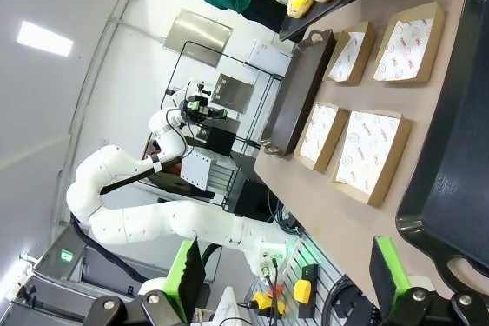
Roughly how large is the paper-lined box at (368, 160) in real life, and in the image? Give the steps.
Real span ≈ 14.8 cm
Endpoints: (357, 199), (383, 111)
Span in the image = √((383 - 357)² + (199 - 111)²) = 92 px
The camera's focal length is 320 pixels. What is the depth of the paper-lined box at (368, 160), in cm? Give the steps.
Distance = focal length · real span / span in the image = 320 · 14.8 / 92 = 51.5 cm
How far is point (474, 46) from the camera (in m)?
0.35
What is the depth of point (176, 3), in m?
3.93
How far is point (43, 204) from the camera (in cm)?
310.7
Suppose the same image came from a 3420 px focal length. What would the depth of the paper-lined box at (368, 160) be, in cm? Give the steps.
Distance = focal length · real span / span in the image = 3420 · 14.8 / 92 = 550.2 cm
